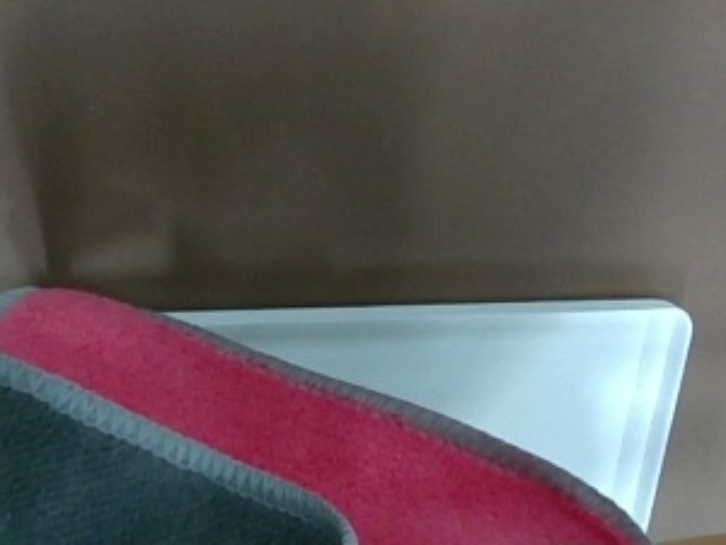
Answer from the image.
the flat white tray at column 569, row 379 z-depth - 32.3cm
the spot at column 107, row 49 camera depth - 24.5cm
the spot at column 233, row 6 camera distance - 25.0cm
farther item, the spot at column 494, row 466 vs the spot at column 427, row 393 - The spot at column 427, row 393
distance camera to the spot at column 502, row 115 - 28.7cm
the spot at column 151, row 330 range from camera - 23.0cm
